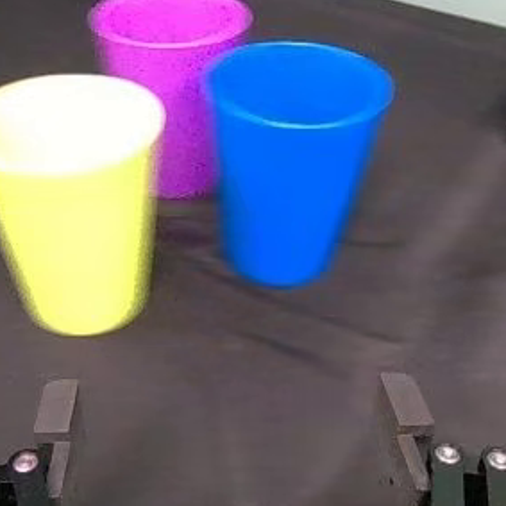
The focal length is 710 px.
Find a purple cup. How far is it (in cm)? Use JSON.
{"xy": [163, 47], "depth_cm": 27.4}
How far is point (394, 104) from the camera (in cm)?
40.4
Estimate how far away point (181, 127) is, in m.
0.304
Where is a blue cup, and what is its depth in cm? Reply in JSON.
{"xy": [297, 108], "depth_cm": 28.9}
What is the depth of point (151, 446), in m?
0.231
